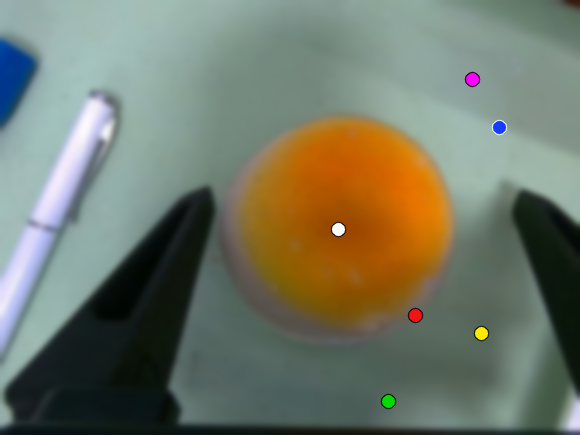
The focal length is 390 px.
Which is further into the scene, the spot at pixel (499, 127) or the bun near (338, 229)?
the spot at pixel (499, 127)
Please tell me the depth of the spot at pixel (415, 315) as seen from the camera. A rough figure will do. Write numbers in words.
one hundred twenty-six millimetres
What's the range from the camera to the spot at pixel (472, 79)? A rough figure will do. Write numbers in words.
one hundred thirty-six millimetres
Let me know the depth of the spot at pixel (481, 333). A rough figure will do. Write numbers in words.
one hundred twenty-three millimetres
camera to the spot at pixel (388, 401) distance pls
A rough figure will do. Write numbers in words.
one hundred twenty-two millimetres
